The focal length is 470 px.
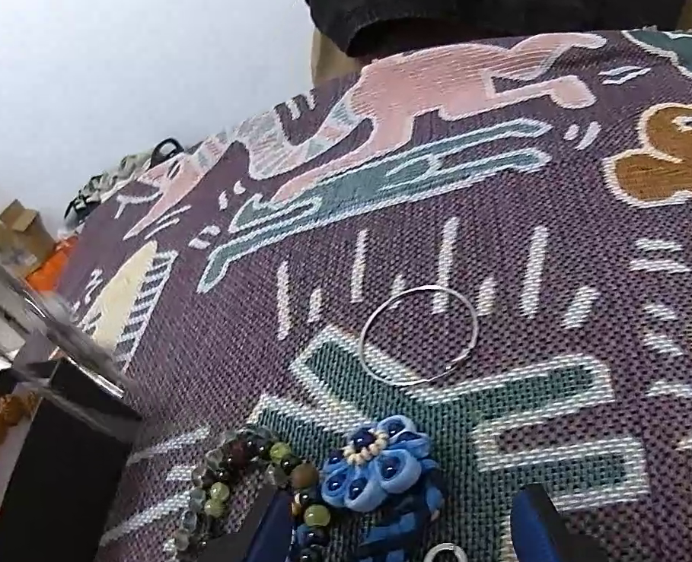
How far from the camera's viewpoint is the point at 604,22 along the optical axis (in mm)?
382

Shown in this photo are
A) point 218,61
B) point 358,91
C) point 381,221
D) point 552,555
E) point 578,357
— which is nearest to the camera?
point 552,555

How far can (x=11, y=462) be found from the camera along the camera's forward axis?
212 millimetres

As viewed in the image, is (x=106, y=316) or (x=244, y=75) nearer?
(x=106, y=316)

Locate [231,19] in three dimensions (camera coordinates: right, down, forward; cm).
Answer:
(-41.4, -93.3, 143.2)

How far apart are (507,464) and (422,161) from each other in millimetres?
197

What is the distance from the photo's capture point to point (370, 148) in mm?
323

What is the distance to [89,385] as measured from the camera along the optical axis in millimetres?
202

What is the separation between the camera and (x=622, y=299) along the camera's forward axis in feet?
0.51

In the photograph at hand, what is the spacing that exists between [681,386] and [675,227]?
0.08 metres

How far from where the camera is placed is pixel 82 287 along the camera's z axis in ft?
1.32

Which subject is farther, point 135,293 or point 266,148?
point 266,148

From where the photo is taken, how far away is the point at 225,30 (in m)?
1.47

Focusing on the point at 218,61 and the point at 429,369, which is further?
the point at 218,61

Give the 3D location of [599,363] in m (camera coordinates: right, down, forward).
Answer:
(0.087, 0.026, 0.143)

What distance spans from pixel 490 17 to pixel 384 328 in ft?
1.50

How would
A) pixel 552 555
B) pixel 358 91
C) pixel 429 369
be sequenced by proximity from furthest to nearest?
pixel 358 91 > pixel 429 369 > pixel 552 555

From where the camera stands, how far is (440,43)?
0.49 metres

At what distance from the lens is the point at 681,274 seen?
15.1 centimetres

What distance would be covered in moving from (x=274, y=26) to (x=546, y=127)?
1.49 m

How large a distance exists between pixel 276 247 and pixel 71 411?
0.15 m

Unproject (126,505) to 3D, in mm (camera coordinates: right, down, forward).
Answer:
(-110, 102, 191)

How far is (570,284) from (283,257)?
0.16 metres
